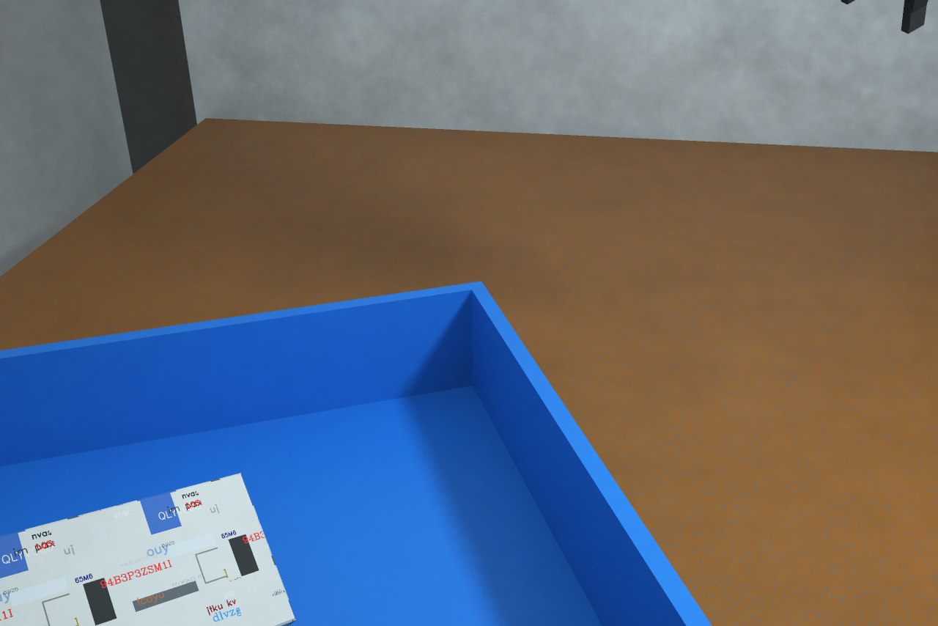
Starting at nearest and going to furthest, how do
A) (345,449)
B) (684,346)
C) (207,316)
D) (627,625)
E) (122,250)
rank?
(627,625)
(345,449)
(684,346)
(207,316)
(122,250)

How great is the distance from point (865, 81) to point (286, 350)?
0.724m

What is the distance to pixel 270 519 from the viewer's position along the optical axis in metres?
0.524

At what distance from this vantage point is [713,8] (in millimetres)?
994

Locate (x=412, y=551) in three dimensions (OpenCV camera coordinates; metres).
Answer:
(-0.029, 0.125, 0.501)

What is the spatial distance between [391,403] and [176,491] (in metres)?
0.249

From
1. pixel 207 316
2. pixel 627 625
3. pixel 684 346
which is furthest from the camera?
pixel 207 316

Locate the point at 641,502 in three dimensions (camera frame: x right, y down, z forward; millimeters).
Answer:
(97, 106, 538)

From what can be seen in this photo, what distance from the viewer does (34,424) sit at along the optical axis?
1.835 feet

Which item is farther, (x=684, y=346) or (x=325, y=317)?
(x=684, y=346)

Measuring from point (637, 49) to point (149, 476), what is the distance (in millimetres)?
706

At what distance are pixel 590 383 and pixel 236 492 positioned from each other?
1.009 feet

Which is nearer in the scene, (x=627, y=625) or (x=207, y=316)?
(x=627, y=625)

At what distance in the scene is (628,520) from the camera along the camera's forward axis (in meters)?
0.414

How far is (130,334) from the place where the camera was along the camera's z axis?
55.6 centimetres

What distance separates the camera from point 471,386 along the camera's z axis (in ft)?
2.085

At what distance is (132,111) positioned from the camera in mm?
2726

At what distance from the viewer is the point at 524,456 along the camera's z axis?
0.542 meters

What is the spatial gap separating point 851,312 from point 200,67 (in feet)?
2.544

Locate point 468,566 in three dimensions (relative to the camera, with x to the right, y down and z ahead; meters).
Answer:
(0.000, 0.130, 0.491)

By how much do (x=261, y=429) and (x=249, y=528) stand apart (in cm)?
21.3

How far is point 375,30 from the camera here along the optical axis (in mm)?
1064
